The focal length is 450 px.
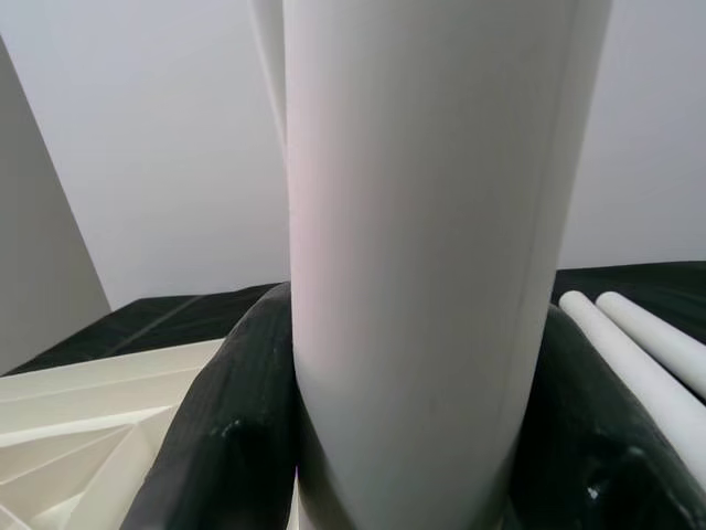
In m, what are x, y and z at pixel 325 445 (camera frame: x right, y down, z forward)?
(-0.004, 0.026, 0.062)

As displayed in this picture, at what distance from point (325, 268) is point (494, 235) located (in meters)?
0.021

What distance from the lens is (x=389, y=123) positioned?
5.3 centimetres

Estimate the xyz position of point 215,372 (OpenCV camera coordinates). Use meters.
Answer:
(-0.019, 0.015, 0.060)

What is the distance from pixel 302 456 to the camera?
66 millimetres

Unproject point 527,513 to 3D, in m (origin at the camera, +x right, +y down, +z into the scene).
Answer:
(0.025, 0.036, 0.063)

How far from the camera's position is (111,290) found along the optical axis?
32.07 inches

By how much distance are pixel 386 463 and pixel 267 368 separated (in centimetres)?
2.0

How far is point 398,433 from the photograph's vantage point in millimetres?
58

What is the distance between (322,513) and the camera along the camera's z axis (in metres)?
0.065

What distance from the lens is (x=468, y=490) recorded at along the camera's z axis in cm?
6.1

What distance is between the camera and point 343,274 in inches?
2.21

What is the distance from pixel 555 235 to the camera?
0.057m

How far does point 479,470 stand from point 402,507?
0.012m

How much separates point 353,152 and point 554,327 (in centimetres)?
4.0

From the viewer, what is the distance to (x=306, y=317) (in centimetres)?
6.1
